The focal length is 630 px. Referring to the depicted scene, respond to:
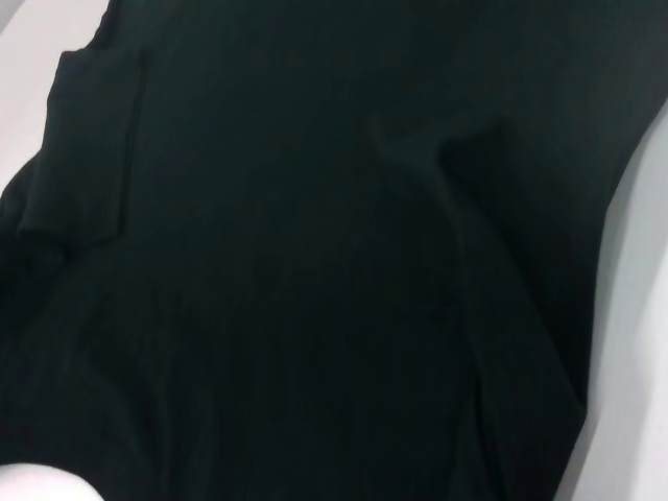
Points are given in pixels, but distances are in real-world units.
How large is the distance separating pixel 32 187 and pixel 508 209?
33.6cm

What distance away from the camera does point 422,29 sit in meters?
0.33

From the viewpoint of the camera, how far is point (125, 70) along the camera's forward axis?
19.19 inches

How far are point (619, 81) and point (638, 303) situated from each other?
0.10m

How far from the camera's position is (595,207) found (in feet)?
0.78

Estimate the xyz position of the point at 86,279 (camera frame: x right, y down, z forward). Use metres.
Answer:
(-0.157, 0.017, 0.393)

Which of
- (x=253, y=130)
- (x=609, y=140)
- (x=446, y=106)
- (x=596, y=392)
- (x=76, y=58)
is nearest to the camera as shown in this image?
(x=596, y=392)

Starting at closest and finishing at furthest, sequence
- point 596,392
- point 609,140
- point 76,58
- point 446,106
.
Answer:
point 596,392
point 609,140
point 446,106
point 76,58

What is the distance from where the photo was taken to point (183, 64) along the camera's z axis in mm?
449

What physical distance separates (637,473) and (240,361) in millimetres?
171

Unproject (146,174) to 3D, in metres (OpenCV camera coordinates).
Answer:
(-0.125, -0.050, 0.410)

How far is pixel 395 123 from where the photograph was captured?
1.020 ft

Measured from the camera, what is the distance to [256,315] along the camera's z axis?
0.30 meters

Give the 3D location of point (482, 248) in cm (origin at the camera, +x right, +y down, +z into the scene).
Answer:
(5.6, -0.1, 25.0)

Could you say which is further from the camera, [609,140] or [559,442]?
[609,140]

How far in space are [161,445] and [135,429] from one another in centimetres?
2.1

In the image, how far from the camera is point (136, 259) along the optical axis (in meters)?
0.38

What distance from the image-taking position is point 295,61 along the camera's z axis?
1.240 ft

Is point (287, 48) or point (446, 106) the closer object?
point (446, 106)

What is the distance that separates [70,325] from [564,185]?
0.29 m

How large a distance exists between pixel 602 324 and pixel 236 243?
18.8 cm

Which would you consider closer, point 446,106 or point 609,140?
point 609,140

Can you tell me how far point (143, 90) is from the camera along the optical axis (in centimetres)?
46.2
